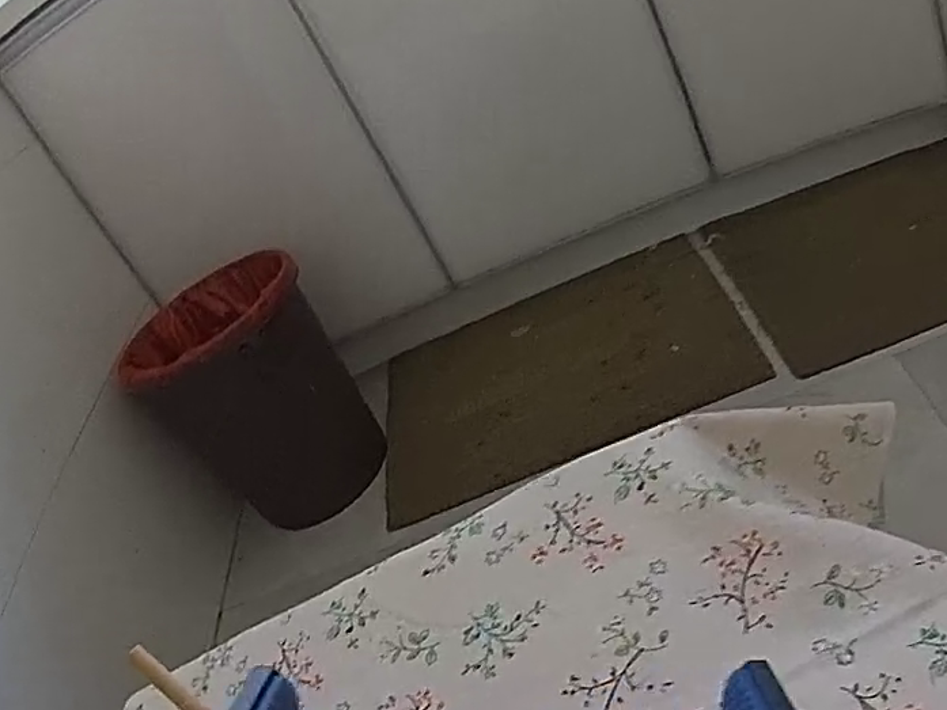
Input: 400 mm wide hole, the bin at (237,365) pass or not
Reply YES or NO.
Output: YES
